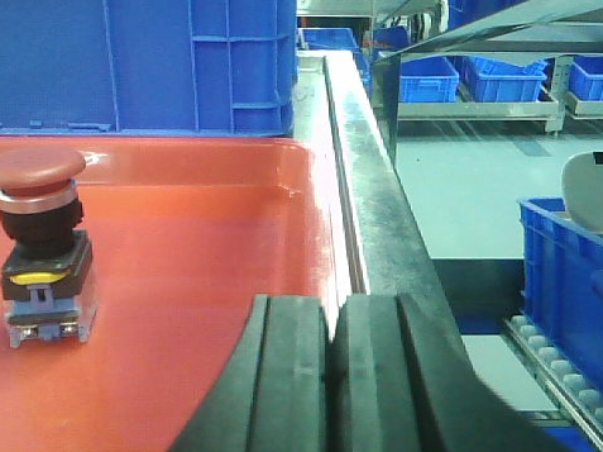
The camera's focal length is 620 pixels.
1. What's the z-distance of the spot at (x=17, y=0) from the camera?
0.475 m.
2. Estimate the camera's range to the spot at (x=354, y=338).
0.097 m.
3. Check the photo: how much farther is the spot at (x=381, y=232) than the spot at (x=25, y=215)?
0.082 m.
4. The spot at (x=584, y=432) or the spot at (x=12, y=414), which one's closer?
The spot at (x=12, y=414).
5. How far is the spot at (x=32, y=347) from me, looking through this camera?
0.269 m.
